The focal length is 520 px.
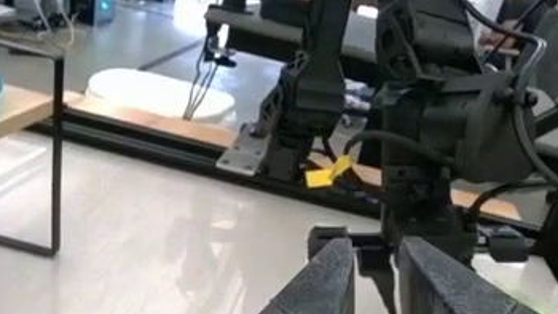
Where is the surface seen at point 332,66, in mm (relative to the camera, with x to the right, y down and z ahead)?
(64, -105, 603)

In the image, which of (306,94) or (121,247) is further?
(306,94)

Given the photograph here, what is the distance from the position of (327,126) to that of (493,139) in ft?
1.079

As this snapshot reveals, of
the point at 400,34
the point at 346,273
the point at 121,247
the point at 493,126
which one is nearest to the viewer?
the point at 346,273

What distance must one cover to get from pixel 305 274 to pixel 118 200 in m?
0.523

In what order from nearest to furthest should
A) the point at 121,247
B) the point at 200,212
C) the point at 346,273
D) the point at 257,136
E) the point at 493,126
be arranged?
the point at 346,273 → the point at 493,126 → the point at 121,247 → the point at 200,212 → the point at 257,136

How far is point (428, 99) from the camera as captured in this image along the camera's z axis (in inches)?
14.48

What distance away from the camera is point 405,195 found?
39.5cm

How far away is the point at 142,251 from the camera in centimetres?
50.2

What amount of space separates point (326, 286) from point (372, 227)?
56.4 cm

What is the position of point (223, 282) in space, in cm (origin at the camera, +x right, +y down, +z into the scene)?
(-4.9, 11.6, 47.9)

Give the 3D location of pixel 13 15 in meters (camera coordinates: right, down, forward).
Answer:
(-1.720, -0.923, 3.583)

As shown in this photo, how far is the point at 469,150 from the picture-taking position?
32.6 centimetres

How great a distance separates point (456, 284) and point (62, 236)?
48.2cm

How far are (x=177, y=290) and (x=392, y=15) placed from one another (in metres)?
0.293

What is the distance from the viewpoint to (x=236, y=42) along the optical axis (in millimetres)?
1012

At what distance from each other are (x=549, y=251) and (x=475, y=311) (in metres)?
0.636

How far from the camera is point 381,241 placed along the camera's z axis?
42.2 cm

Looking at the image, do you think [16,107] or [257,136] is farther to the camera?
[257,136]

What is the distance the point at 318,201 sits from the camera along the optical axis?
2.142 ft

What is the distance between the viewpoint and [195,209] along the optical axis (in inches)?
23.15

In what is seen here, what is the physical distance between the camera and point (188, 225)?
0.558m

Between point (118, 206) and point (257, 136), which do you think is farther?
point (257, 136)
